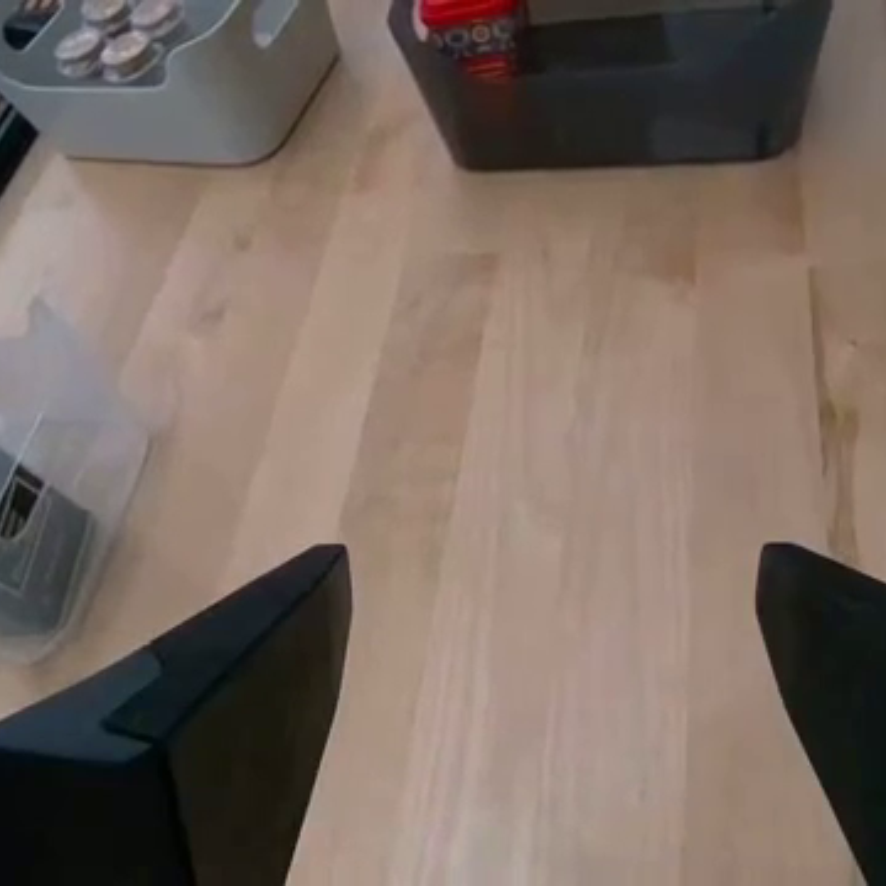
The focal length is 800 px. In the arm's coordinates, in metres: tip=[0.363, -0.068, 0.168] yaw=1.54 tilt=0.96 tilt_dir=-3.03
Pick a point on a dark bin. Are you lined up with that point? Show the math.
Dark bin: pixel (673, 87)
Going straight down, the gripper lands at: (613, 816)
Offset right in the picture ≈ 0.058 m
Offset up in the picture ≈ 0.296 m
Picture right, in the arm's axes = (cos(yaw), sin(yaw)) = (cos(1.54), sin(1.54)) = (0.031, 1.000)
Picture up, in the arm's axes = (-sin(yaw), cos(yaw)) = (-1.000, 0.031)
Move = offset right · picture right + offset up · picture up = 0.058 · (0.031, 1.000) + 0.296 · (-1.000, 0.031) = (-0.294, 0.067) m
New position = tip + move = (0.363, -0.068) + (-0.294, 0.067) = (0.069, -0.001) m
Length of the move = √((-0.294)² + 0.067²) = 0.302 m
Lined up (within 0.02 m)? 0.302 ≥ 0.02, so no
